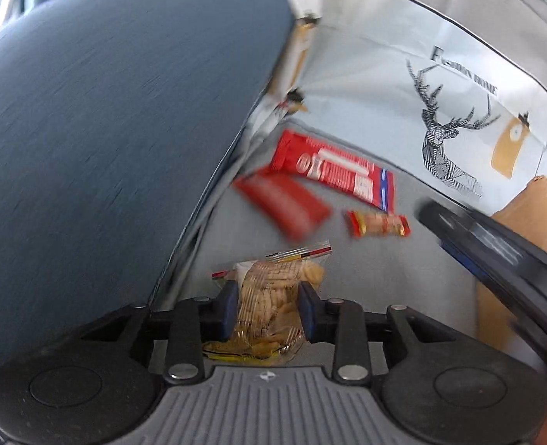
Prompt: What's the depth to the plain red packet located at column 283, row 201? Tell me briefly.
Response: About 0.257 metres.

Prompt: The surface at column 511, row 178 or the small red-and-gold cracker pack located at column 378, row 224, which one's closer? Use a full sentence.
Response: The small red-and-gold cracker pack located at column 378, row 224 sits closer.

Prompt: What is the range offset of the surface at column 205, row 177 behind the surface at column 373, row 326? Tell me briefly.
Response: Just about 0.113 metres.

Prompt: Estimate the distance between the camera and the long red snack pack located at column 335, row 169. Tell me briefly.
Response: Around 0.291 metres.

